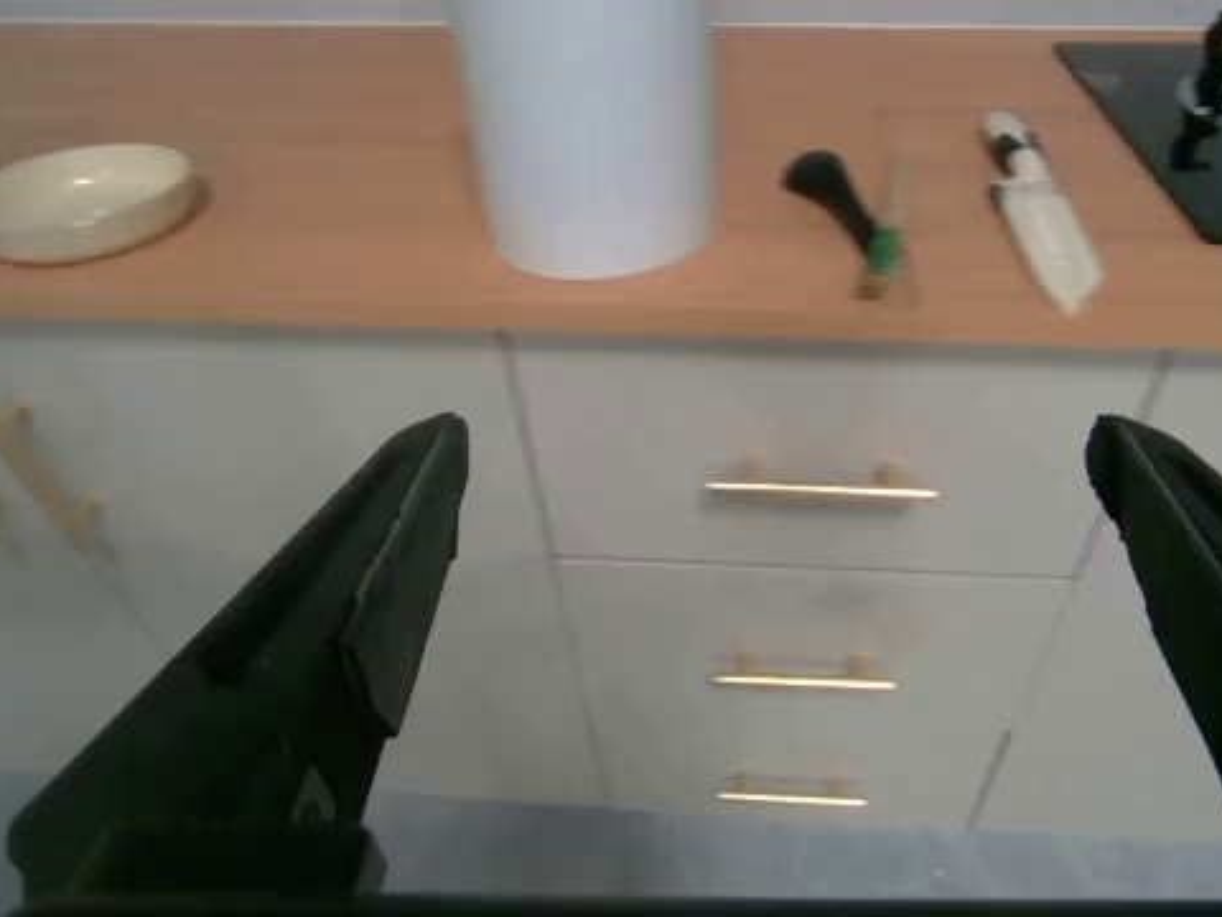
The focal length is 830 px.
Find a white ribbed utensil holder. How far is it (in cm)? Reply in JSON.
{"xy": [579, 128], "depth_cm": 40.2}
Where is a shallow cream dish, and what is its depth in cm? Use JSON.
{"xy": [67, 197], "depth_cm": 53.0}
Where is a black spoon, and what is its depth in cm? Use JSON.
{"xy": [833, 189], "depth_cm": 51.3}
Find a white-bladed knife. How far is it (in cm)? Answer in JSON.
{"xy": [1039, 217], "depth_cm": 49.0}
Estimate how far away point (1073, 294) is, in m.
0.442
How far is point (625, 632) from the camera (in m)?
0.651
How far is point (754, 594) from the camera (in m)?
0.608
